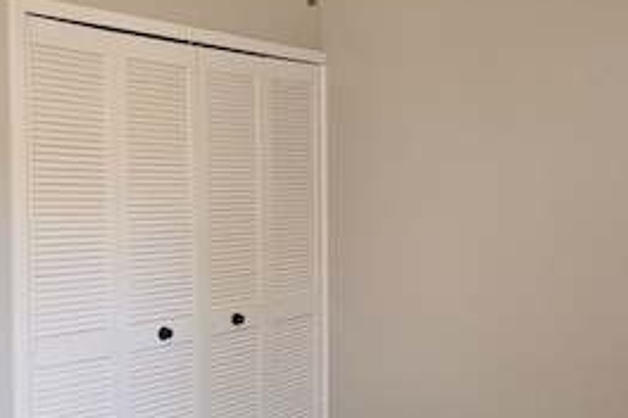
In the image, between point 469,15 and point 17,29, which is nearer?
point 17,29

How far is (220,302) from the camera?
393 centimetres

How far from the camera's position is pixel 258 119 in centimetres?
411

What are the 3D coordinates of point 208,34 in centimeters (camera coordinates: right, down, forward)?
(-40, -68, 384)

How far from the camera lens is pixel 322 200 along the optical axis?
4.49 meters

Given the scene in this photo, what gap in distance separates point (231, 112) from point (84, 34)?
2.57 feet

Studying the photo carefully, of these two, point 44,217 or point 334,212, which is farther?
point 334,212

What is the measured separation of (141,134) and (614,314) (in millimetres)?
1935

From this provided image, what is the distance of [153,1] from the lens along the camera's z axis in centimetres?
363

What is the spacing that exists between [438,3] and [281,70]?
0.73 meters

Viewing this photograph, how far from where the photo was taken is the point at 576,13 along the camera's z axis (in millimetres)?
3803

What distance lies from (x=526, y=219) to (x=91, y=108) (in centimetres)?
176

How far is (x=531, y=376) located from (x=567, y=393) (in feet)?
0.54

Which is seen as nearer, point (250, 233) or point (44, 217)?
point (44, 217)

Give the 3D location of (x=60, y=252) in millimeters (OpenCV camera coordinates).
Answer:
(-829, 148, 3284)

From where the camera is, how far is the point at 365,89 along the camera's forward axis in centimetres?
440

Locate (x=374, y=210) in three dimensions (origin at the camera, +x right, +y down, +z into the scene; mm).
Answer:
(279, 7, 4376)

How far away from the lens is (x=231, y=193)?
3991mm

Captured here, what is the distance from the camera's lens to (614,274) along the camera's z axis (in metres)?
3.73

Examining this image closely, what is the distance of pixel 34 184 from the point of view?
3205mm

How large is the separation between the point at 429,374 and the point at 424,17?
5.10ft
